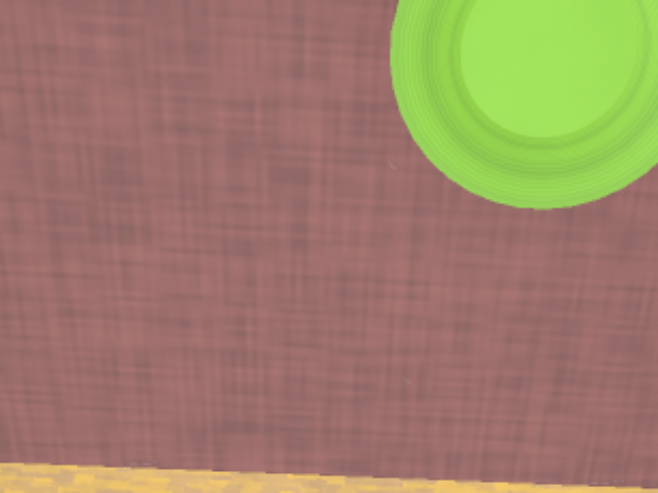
the plate seen at (554, 43) camera distance: 13.7 inches
the surface at (127, 369) camera distance: 17.2 inches
range to the surface at (43, 202): 15.8 inches
Distance (the plate seen at (554, 43), the surface at (395, 144)): 3.3 inches
measured depth of the surface at (442, 461): 17.5 inches
